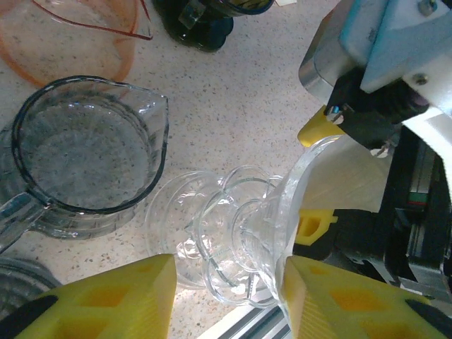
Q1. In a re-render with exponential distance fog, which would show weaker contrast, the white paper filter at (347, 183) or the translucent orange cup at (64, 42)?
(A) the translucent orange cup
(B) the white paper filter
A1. A

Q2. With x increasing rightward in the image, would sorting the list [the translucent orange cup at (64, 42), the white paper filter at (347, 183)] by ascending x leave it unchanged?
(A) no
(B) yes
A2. B

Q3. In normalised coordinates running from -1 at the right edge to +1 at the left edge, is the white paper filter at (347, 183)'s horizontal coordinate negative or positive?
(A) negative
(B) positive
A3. A

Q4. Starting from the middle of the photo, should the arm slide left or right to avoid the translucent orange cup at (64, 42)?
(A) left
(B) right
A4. B

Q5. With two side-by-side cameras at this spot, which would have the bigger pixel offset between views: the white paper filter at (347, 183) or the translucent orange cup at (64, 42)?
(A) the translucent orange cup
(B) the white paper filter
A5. B

